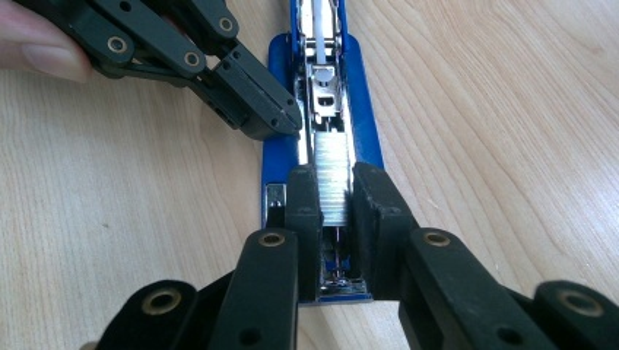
So is point column 266, row 264 further from the camera than 3.4 cm, would you say?
(a) No (b) Yes
b
If you measured from the camera, how much farther would point column 551, row 150 be than point column 102, row 292?
(a) 1.7 cm (b) 3.4 cm
b
What's the range from the camera to point column 213, row 242?
(a) 30.7 cm (b) 66.8 cm (c) 14.2 cm (d) 6.5 cm
c
